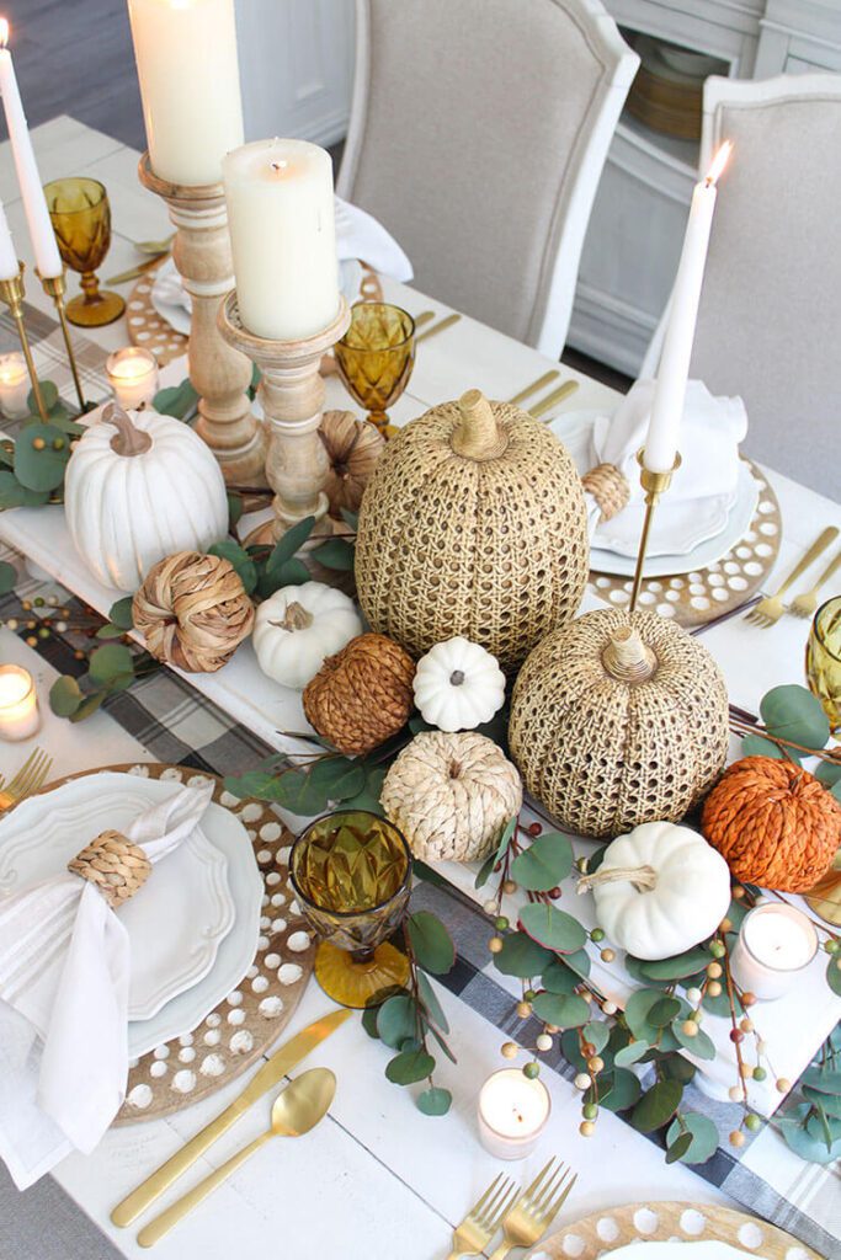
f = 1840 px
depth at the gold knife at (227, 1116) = 1.52 metres
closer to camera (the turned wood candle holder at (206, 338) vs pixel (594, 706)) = pixel (594, 706)
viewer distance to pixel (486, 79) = 2.40 metres
